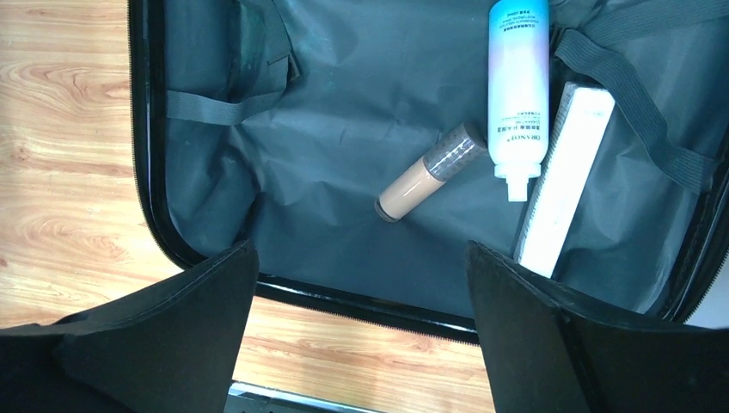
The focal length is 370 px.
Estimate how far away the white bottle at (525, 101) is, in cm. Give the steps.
Real span ≈ 4.4 cm
Opposite edges: (487, 101), (548, 101)
Span in the image = 548 − 487 = 61 px
Distance from the camera = focal length × real span / span in the image = 370 × 4.4 / 61 = 26.7 cm
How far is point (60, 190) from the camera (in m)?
0.475
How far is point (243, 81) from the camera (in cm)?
37.0
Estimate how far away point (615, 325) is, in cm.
6.4
